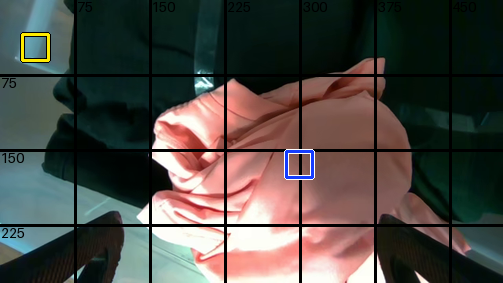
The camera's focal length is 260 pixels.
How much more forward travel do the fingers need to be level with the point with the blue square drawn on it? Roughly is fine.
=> 6 cm.
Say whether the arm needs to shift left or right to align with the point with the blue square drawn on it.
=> Right.
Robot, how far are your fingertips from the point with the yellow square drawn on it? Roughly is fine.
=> 33 cm.
